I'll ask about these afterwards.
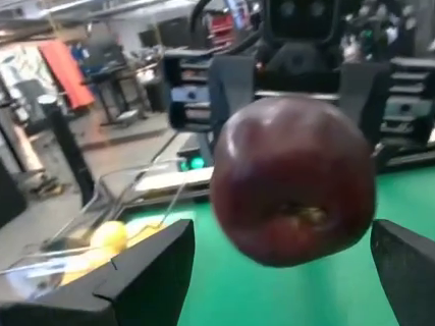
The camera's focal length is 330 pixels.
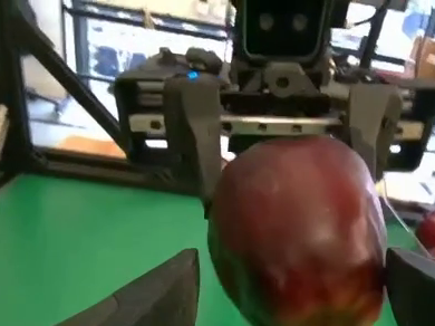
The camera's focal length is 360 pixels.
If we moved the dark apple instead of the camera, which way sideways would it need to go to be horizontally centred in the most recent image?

left

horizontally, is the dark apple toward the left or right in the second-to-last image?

right

